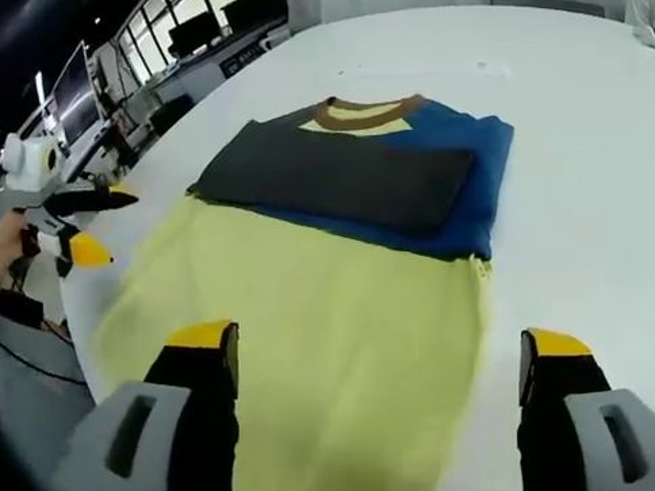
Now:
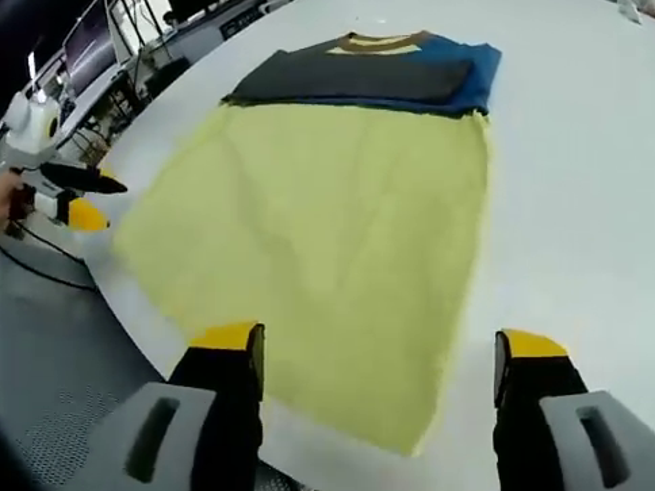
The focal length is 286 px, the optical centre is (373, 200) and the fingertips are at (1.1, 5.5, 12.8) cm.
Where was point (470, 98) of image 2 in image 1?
[468, 224]
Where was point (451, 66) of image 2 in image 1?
[446, 165]
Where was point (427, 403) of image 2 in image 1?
out of view
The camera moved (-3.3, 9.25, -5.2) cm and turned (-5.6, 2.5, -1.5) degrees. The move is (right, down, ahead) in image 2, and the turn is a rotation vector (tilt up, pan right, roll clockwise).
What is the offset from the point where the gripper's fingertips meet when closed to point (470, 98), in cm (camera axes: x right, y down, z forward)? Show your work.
Match in image 1: (468, 224)
Lens distortion: too large to triangulate
Estimated depth ≈ 23.4 cm
Right of the camera ≈ 8.7 cm
Down from the camera ≈ -9.2 cm
From the fingertips = (right, down, depth) - fingertips = (8.7, -9.2, 23.4) - (1.1, 5.5, 12.8) = (7.6, -14.7, 10.6) cm
Between the fingers? no
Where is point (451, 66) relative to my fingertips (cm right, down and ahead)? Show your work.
Match in image 1: (446, 165)
Lens distortion: too large to triangulate
Estimated depth ≈ 27.5 cm
Right of the camera ≈ 8.4 cm
Down from the camera ≈ -14.4 cm
From the fingertips = (right, down, depth) - fingertips = (8.4, -14.4, 27.5) - (1.1, 5.5, 12.8) = (7.3, -19.9, 14.7) cm
Between the fingers? no
